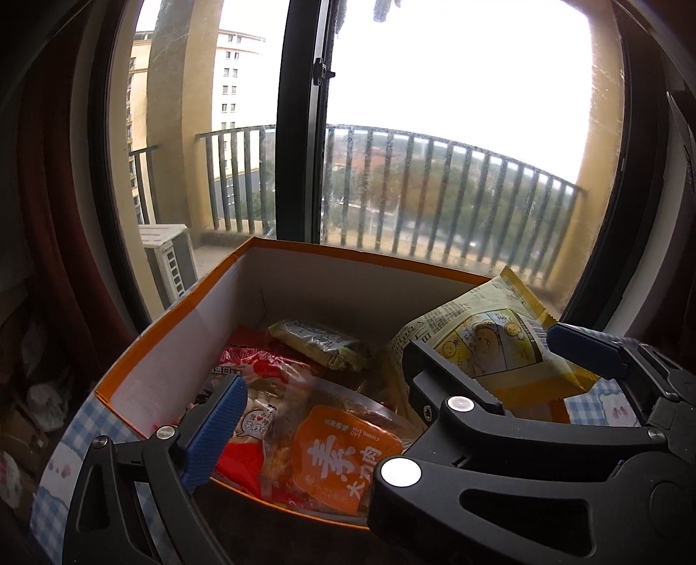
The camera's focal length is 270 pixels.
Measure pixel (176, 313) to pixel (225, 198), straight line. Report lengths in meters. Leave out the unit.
2.25
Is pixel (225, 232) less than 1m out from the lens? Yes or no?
no
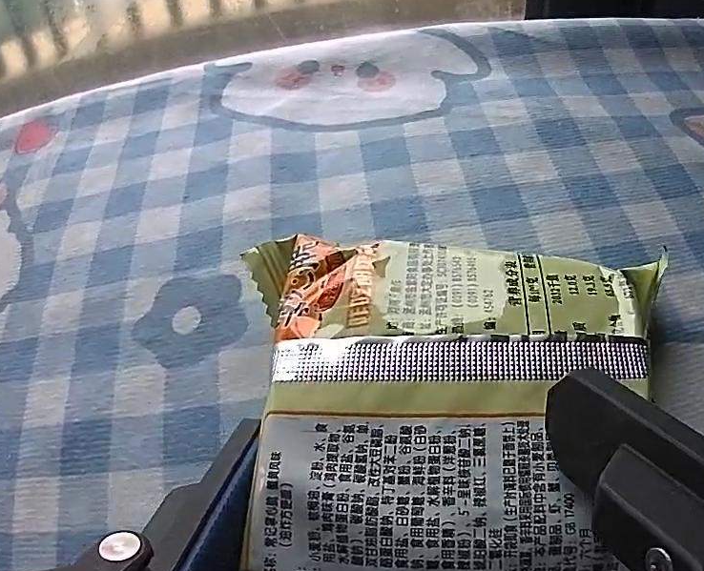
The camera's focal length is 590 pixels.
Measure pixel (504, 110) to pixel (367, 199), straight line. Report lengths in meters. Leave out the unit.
0.06
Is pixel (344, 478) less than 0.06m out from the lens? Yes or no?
no
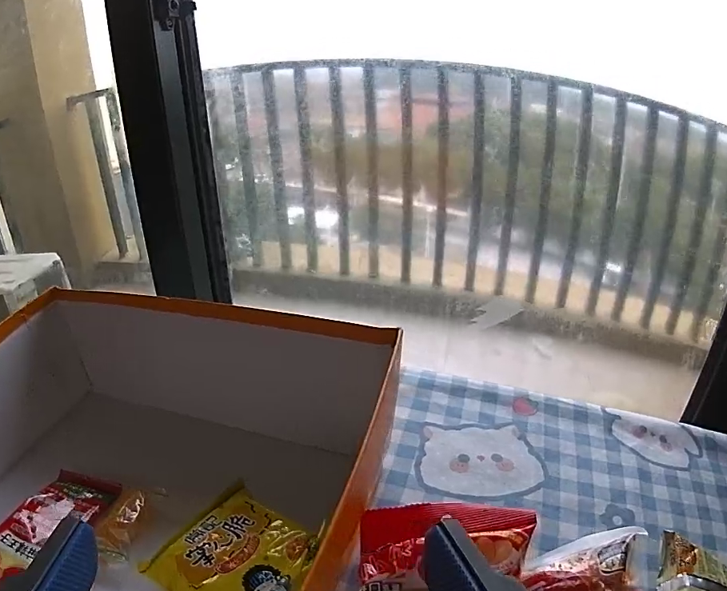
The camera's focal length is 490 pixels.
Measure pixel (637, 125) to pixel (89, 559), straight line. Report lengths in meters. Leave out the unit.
0.60
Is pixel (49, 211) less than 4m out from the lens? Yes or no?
yes
